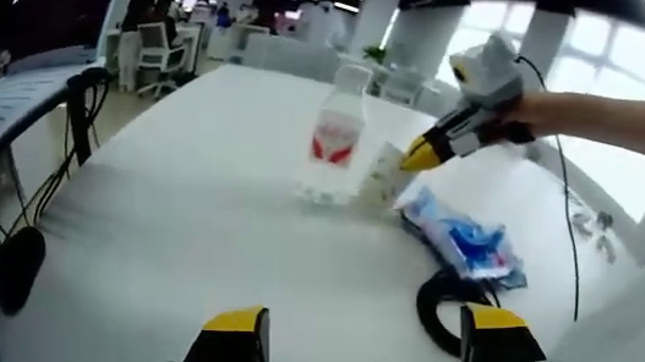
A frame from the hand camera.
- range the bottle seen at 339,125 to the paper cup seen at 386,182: 3.9 inches
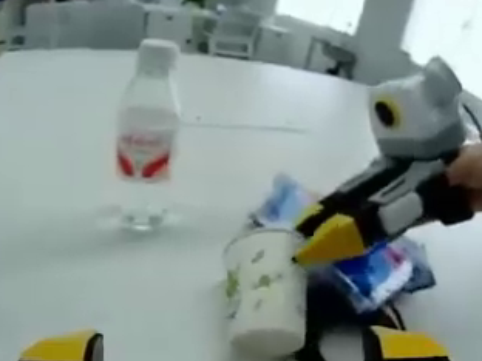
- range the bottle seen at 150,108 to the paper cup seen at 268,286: 6.3 inches
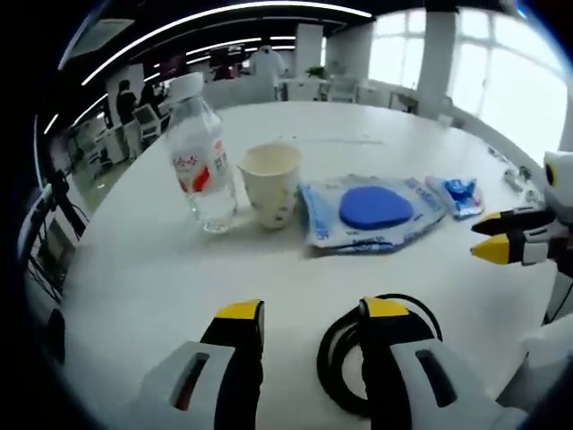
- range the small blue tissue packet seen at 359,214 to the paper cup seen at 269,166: 4.8 inches
